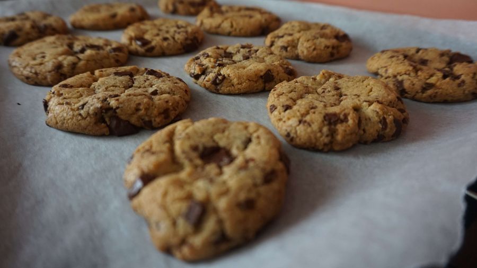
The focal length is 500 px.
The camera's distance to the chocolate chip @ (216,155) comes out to 22.5 centimeters.
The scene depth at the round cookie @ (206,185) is 20.6 centimeters.
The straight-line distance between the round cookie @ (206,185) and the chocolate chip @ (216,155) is 2.2 centimeters.
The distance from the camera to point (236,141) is 23.0 centimeters.
